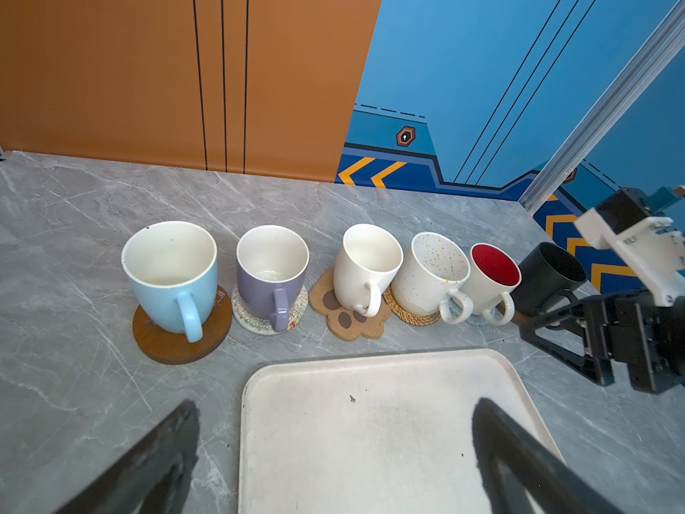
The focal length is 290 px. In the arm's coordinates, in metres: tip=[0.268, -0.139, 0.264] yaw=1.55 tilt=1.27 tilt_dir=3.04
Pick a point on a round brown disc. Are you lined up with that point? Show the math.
Round brown disc: at (163, 345)
Spot straight below the gripper: (260, 513)
Gap right in the picture ≈ -0.134 m
Gap up in the picture ≈ 0.134 m
Picture right, in the arm's axes = (cos(yaw), sin(yaw)) = (cos(1.55), sin(1.55)) = (0.021, 1.000)
Picture up, in the arm's axes = (-sin(yaw), cos(yaw)) = (-1.000, 0.021)
Move = gap right × picture right + gap up × picture up = -0.134 × (0.021, 1.000) + 0.134 × (-1.000, 0.021) = (-0.137, -0.131) m
New position = tip + move = (0.268, -0.139) + (-0.137, -0.131) = (0.131, -0.270) m
Distance to move = √((-0.137)² + (-0.131)²) = 0.190 m
Lined up (within 0.02 m)? 0.190 ≥ 0.02, so no
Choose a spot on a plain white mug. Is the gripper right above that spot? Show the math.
Plain white mug: at (371, 255)
Spot straight below the gripper: (260, 513)
Gap right in the picture ≈ 0.105 m
Gap up in the picture ≈ 0.266 m
Picture right, in the arm's axes = (cos(yaw), sin(yaw)) = (cos(1.55), sin(1.55)) = (0.021, 1.000)
Picture up, in the arm's axes = (-sin(yaw), cos(yaw)) = (-1.000, 0.021)
Move = gap right × picture right + gap up × picture up = 0.105 × (0.021, 1.000) + 0.266 × (-1.000, 0.021) = (-0.264, 0.111) m
New position = tip + move = (0.268, -0.139) + (-0.264, 0.111) = (0.004, -0.028) m
Distance to move = √((-0.264)² + 0.111²) = 0.286 m
Lined up (within 0.02 m)? 0.286 ≥ 0.02, so no
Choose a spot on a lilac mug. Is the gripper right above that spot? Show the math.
Lilac mug: at (271, 250)
Spot straight below the gripper: (260, 513)
Gap right in the picture ≈ -0.036 m, ignoring height (the point only appears right of the landing spot because of the viewpoint)
Gap up in the picture ≈ 0.254 m
Picture right, in the arm's axes = (cos(yaw), sin(yaw)) = (cos(1.55), sin(1.55)) = (0.021, 1.000)
Picture up, in the arm's axes = (-sin(yaw), cos(yaw)) = (-1.000, 0.021)
Move = gap right × picture right + gap up × picture up = -0.036 × (0.021, 1.000) + 0.254 × (-1.000, 0.021) = (-0.255, -0.031) m
New position = tip + move = (0.268, -0.139) + (-0.255, -0.031) = (0.013, -0.170) m
Distance to move = √((-0.255)² + (-0.031)²) = 0.257 m
Lined up (within 0.02 m)? 0.257 ≥ 0.02, so no
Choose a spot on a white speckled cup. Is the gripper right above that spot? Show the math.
White speckled cup: at (439, 254)
Spot straight below the gripper: (260, 513)
Gap right in the picture ≈ 0.221 m
Gap up in the picture ≈ 0.291 m
Picture right, in the arm's axes = (cos(yaw), sin(yaw)) = (cos(1.55), sin(1.55)) = (0.021, 1.000)
Picture up, in the arm's axes = (-sin(yaw), cos(yaw)) = (-1.000, 0.021)
Move = gap right × picture right + gap up × picture up = 0.221 × (0.021, 1.000) + 0.291 × (-1.000, 0.021) = (-0.286, 0.227) m
New position = tip + move = (0.268, -0.139) + (-0.286, 0.227) = (-0.018, 0.088) m
Distance to move = √((-0.286)² + 0.227²) = 0.365 m
Lined up (within 0.02 m)? 0.365 ≥ 0.02, so no
